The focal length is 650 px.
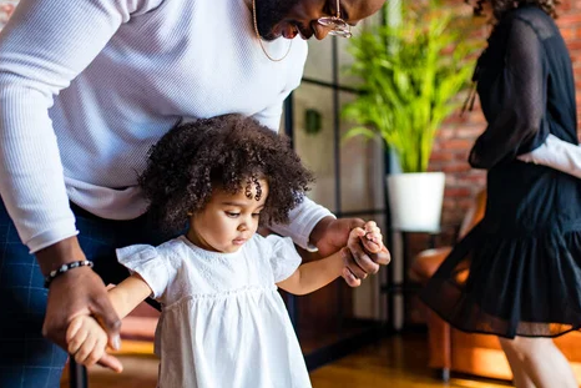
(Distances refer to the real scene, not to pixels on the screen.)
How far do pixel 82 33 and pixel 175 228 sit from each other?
1.28 feet

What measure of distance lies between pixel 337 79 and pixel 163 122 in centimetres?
280

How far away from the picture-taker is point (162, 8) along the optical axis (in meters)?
0.92

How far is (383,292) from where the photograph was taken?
4.03 metres

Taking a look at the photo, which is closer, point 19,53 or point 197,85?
point 19,53

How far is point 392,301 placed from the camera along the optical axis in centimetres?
412

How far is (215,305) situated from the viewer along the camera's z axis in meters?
1.11

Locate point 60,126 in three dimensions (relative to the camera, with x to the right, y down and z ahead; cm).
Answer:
(-35, -10, 100)

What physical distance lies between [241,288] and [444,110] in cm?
267

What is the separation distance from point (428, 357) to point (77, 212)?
2761 mm

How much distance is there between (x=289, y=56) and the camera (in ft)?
3.77

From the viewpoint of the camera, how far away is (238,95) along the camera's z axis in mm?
1080

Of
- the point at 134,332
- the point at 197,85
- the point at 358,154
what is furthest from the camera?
the point at 358,154

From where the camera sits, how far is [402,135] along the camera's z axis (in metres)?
3.61

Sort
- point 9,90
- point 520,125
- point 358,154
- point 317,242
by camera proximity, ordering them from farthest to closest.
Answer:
point 358,154
point 520,125
point 317,242
point 9,90

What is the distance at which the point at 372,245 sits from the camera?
1087 millimetres

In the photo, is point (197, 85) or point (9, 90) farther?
point (197, 85)

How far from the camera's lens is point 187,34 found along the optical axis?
0.96m

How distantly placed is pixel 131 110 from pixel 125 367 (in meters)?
1.94

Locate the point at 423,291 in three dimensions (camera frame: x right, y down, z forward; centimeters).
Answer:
(43, 32, 211)

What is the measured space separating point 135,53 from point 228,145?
21 cm

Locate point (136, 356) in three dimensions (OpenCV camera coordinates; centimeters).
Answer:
(-63, 66, 264)
